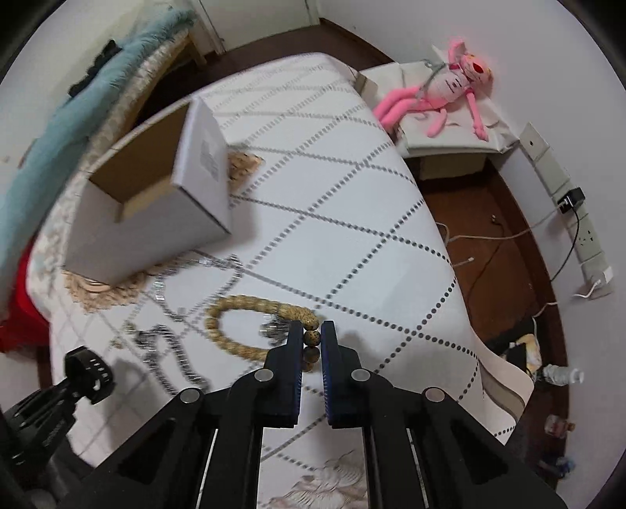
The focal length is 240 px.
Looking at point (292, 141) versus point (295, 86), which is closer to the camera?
point (292, 141)

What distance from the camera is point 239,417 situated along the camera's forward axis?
5.4cm

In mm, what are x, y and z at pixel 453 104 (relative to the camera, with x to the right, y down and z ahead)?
(406, -462, 487)

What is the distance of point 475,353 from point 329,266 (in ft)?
0.401

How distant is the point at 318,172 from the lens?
0.190 metres

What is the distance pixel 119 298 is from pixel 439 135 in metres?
0.687

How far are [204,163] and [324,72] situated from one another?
8.65 inches

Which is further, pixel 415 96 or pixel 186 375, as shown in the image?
pixel 415 96

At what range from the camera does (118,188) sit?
0.712 feet

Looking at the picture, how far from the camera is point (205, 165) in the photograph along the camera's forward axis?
16.2cm

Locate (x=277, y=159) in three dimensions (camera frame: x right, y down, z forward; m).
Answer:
(-0.030, -0.097, 0.204)

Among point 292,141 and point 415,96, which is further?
point 415,96

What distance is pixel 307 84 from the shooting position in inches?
9.44

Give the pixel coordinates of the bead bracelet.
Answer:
(250, 305)

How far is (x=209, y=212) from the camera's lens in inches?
6.23

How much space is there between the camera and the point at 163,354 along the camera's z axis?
166mm

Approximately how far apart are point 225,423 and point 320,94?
0.298 meters

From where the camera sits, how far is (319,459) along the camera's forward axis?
4.86 inches
